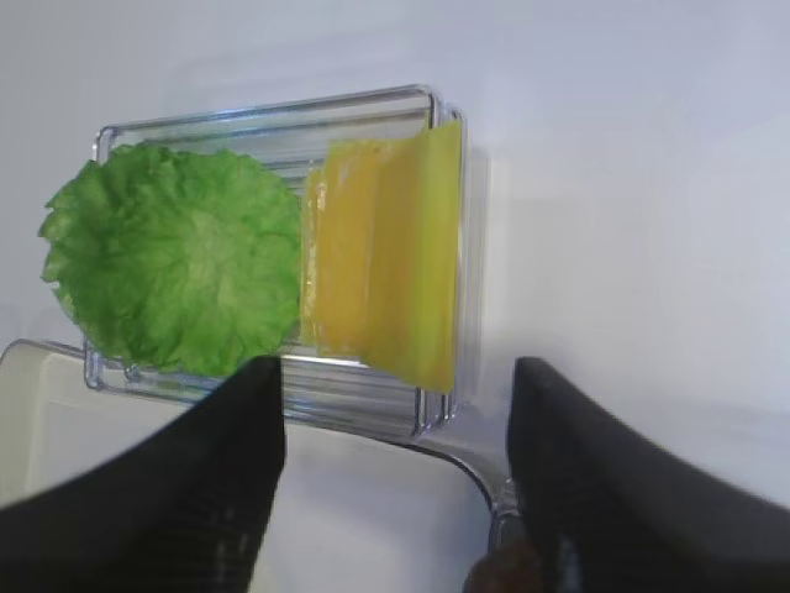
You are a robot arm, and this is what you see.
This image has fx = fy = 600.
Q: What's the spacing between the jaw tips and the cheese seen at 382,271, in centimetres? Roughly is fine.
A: Something like 14 cm.
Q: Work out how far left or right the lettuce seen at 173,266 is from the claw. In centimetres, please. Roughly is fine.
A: 12 cm left or so.
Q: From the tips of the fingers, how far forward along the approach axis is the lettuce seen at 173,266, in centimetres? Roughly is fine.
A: Close to 20 cm.
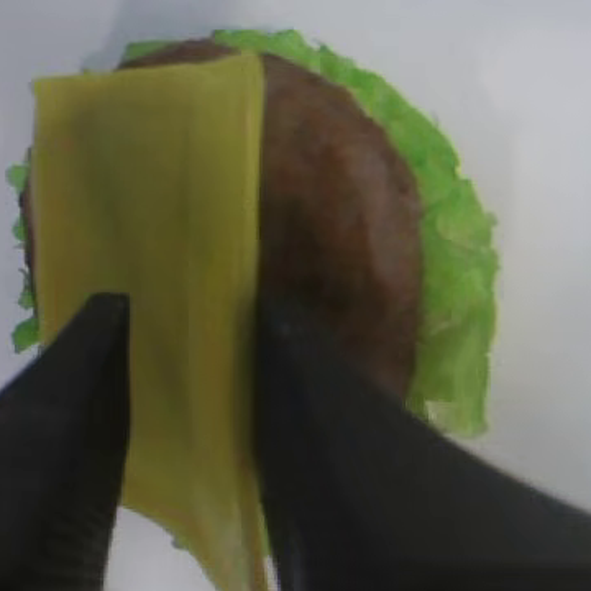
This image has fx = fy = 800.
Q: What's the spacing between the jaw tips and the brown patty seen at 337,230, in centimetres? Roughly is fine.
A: Something like 4 cm.
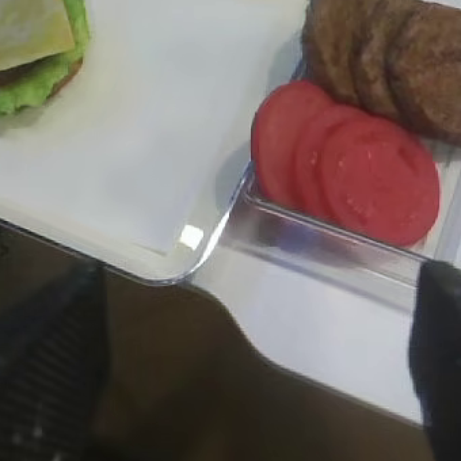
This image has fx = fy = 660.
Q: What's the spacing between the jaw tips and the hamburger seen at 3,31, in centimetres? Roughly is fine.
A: Something like 36 cm.
